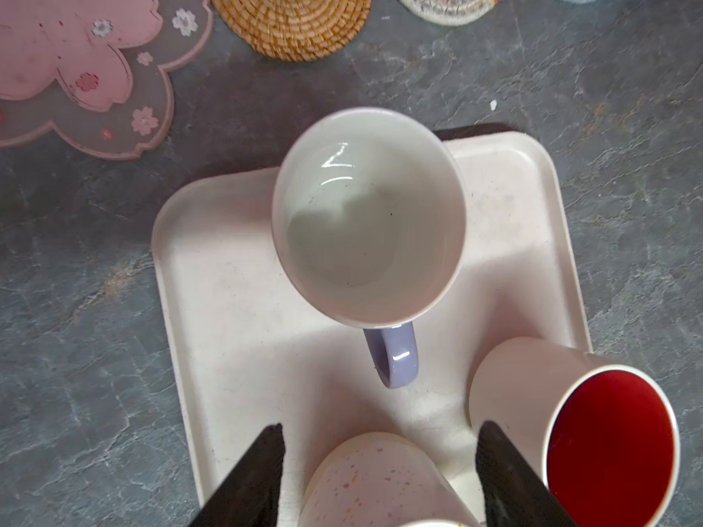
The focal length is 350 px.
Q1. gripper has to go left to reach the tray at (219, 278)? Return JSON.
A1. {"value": true}

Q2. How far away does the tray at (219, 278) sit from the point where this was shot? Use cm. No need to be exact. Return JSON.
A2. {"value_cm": 21}

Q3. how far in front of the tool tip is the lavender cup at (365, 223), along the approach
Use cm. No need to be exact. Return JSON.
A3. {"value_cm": 16}

